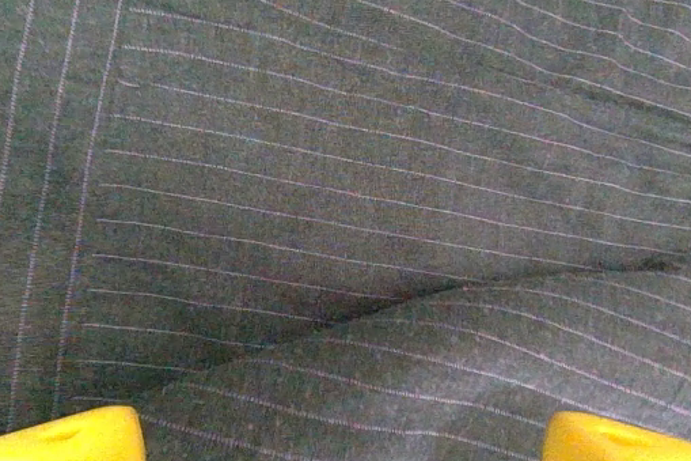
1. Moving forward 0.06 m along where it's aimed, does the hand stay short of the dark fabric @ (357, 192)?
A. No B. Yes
B. Yes
